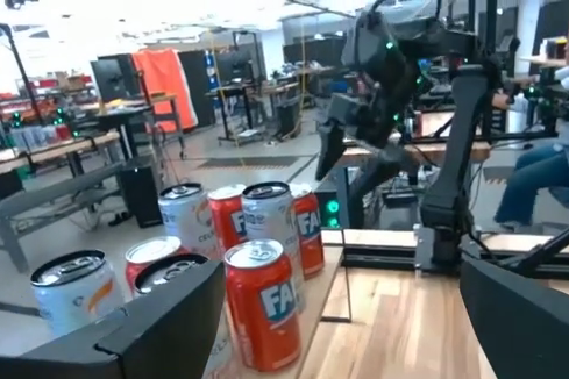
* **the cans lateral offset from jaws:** Left: 5.3 centimeters.
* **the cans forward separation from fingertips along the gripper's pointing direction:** 19.2 centimeters.
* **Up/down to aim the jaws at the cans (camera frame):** Down.
